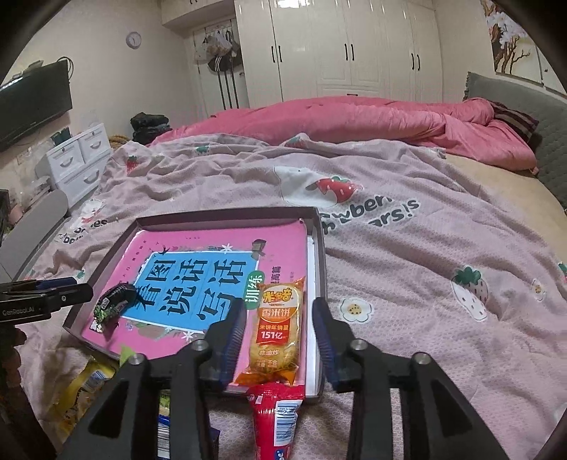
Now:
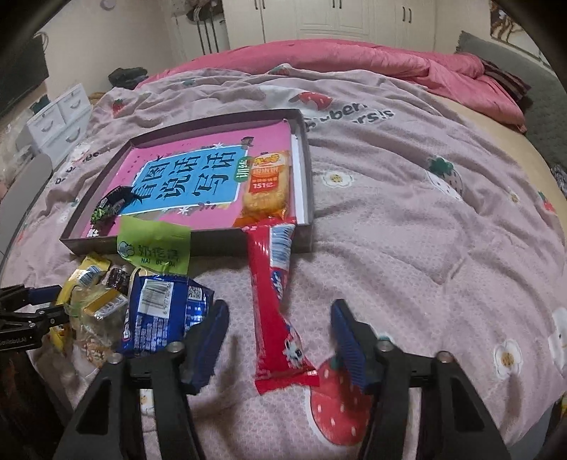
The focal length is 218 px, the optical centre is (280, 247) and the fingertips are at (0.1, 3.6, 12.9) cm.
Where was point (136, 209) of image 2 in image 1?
[139, 315]
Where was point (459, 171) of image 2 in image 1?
[486, 277]
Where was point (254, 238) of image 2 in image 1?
[259, 411]
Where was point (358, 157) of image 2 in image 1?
[381, 274]
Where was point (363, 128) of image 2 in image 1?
[388, 234]
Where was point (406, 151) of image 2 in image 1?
[433, 262]
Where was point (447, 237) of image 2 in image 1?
[464, 375]
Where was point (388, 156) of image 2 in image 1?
[414, 273]
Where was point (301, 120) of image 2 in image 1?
[318, 223]
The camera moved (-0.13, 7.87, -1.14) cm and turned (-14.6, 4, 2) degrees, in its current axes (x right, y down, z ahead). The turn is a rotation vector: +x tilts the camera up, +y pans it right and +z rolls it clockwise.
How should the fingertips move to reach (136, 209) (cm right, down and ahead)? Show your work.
Same point in image 1: (139, 315)
Lens distortion: too large to triangulate
Depth by eye ≈ 21.7 cm
Right of the camera ≈ -17.4 cm
Down from the camera ≈ -4.6 cm
From the fingertips = (right, down, depth) - fingertips = (-17.4, -4.6, 21.7) - (0.1, 3.6, 12.9) = (-17.5, -8.2, 8.8) cm
Between the fingers? no
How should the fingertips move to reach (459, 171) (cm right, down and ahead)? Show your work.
Same point in image 1: (486, 277)
Lens distortion: too large to triangulate
Depth by eye ≈ 19.1 cm
Right of the camera ≈ 22.3 cm
Down from the camera ≈ -9.5 cm
From the fingertips = (right, down, depth) - fingertips = (22.3, -9.5, 19.1) - (0.1, 3.6, 12.9) = (22.2, -13.1, 6.2) cm
Between the fingers? no
